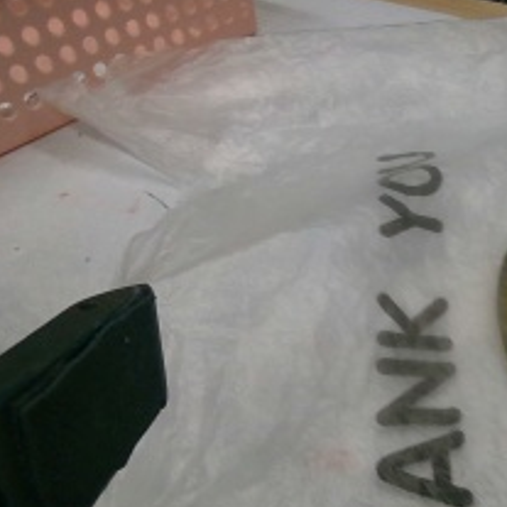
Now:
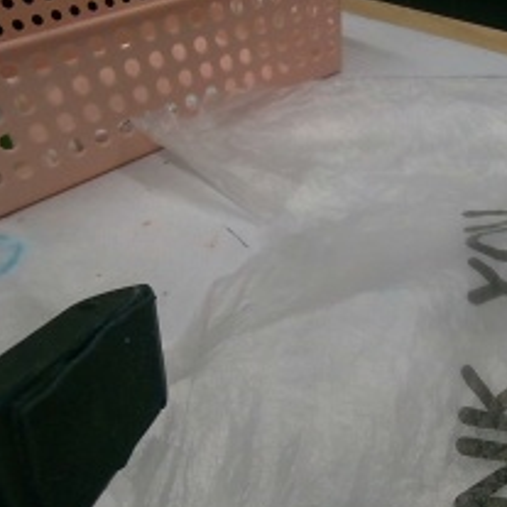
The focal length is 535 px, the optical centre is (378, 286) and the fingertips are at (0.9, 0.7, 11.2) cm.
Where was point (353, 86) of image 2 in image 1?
[263, 43]
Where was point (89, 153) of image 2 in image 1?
out of view
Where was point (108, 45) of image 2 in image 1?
[1, 11]
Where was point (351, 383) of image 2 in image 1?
[271, 317]
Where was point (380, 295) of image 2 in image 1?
[295, 234]
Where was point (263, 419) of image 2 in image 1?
[187, 357]
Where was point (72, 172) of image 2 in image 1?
out of view
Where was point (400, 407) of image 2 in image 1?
[319, 336]
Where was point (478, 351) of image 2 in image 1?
[393, 279]
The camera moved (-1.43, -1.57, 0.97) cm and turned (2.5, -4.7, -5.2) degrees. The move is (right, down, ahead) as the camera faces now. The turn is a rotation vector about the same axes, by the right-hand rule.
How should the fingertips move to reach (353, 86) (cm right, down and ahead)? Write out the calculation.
In image 1: (263, 43)
Lens distortion: small
Corrected for the turn = (263, 43) rotated by (-2.5, 4.7, 5.2) degrees = (331, 66)
Parallax in x = 331 - 353 = -22 px
Pixels from centre = 331 - 378 = -47 px
Depth = (focal length × move right - pixels from centre × move ahead) / parallax = (535 × (-1.43) - (-47) × 0.97) / (-22) = (-765.05 - (-45.59)) / (-22) = -719.46 / (-22) = 32.7 cm
Right of the camera = (x - centre x) × depth / focal length = (353 - 378) × 32.7 / 535 = -1.5 cm
Down from the camera = (y - centre y) × depth / focal length = (86 - 286) × 32.7 / 535 = -12.2 cm
Offset = (right, down, depth) - fingertips = (-1.5, -12.2, 32.7) - (0.9, 0.7, 11.2) = (-2.4, -12.9, 21.5) cm
Between the fingers? no
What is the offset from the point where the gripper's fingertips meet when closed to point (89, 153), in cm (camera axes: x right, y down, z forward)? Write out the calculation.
In image 1: out of view, so can't triangulate
Depth by eye ≈ 29.9 cm
Right of the camera ≈ -16.3 cm
Down from the camera ≈ -7.5 cm
Offset = (right, down, depth) - fingertips = (-16.3, -7.5, 29.9) - (0.9, 0.7, 11.2) = (-17.2, -8.2, 18.7) cm
Between the fingers? no
